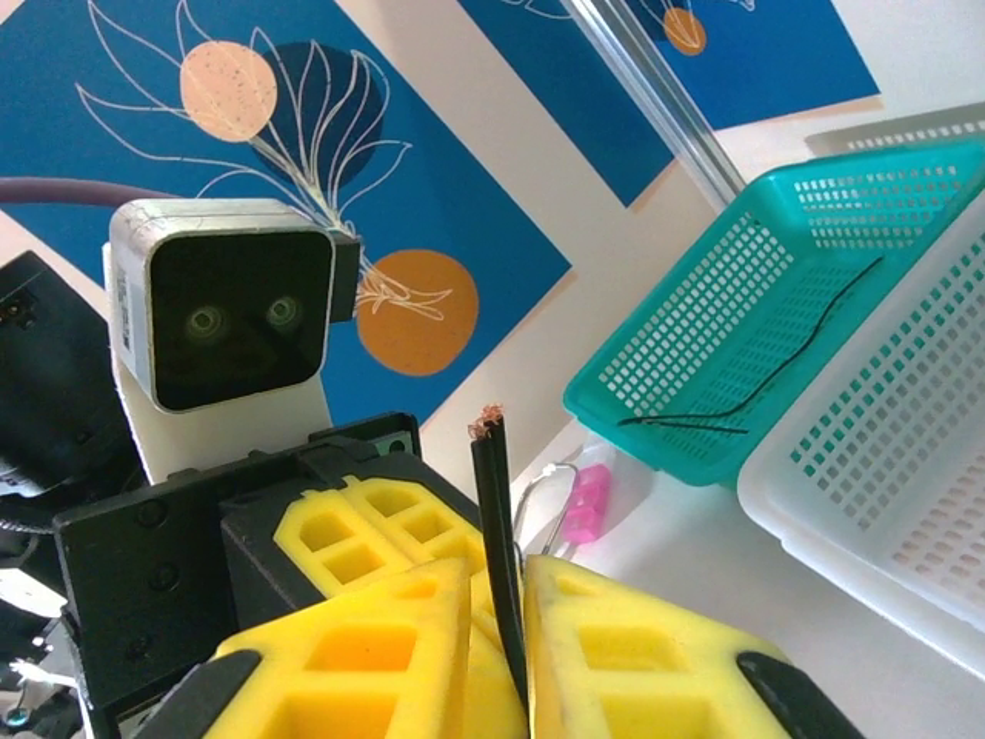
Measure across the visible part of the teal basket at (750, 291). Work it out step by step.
True span ≈ 34.7 cm
Edge pixels: (634, 454), (890, 150)
Apparent span = √((890 − 634)² + (454 − 150)²) = 397 px
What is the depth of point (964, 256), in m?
0.404
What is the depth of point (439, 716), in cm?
5.5
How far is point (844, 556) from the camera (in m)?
0.314
